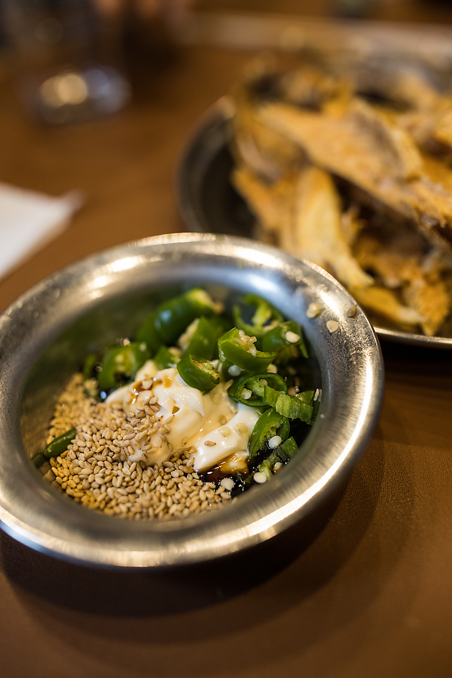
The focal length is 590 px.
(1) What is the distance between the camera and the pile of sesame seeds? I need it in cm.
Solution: 13.2 cm.
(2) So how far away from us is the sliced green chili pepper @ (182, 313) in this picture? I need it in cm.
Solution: 15.4 cm.
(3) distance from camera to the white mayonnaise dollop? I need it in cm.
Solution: 13.4 cm.
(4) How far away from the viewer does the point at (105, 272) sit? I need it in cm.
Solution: 16.0 cm.
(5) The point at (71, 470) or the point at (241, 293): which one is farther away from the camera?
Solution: The point at (241, 293).
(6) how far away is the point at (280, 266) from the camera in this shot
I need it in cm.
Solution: 15.1 cm.
